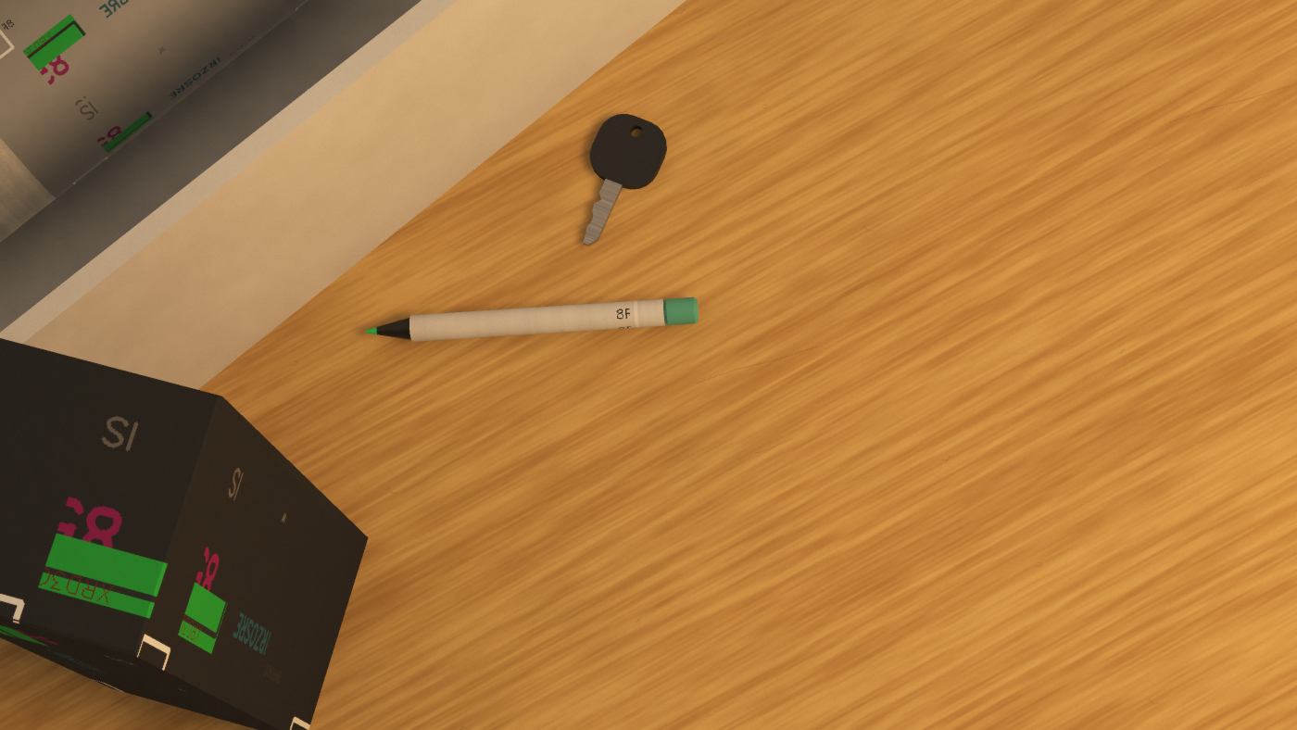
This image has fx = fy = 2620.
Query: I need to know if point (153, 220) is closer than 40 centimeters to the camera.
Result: no
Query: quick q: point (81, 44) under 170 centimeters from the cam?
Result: yes
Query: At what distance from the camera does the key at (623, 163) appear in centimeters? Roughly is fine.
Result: about 87 centimeters
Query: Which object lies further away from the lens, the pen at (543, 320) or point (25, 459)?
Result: the pen at (543, 320)
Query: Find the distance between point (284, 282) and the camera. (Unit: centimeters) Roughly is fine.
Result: about 85 centimeters
